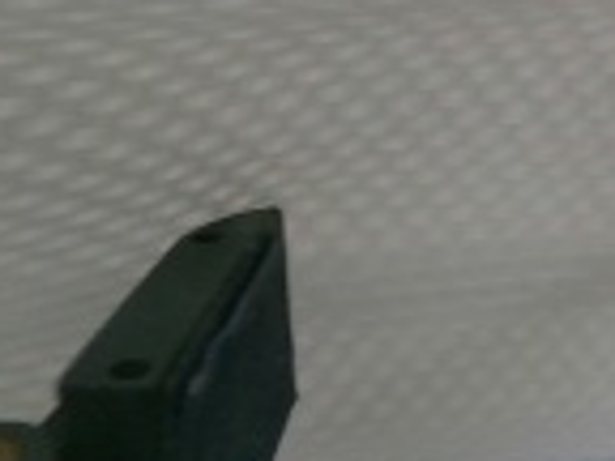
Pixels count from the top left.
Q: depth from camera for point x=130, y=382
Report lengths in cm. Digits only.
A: 7.1
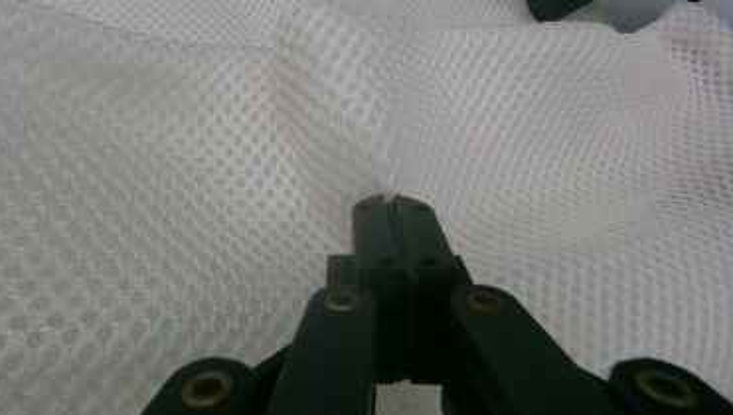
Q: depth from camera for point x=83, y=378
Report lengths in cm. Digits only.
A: 9.0
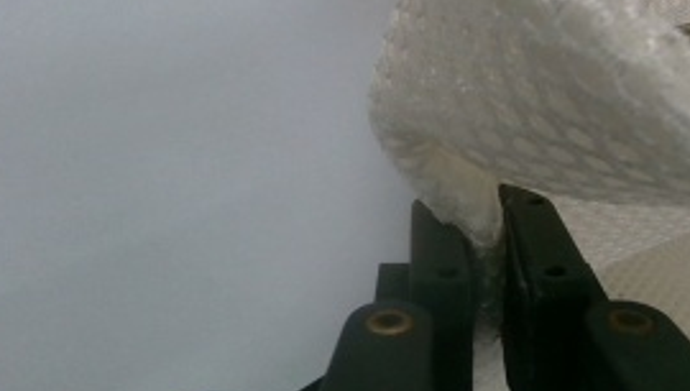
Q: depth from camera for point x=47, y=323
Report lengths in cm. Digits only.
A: 14.6
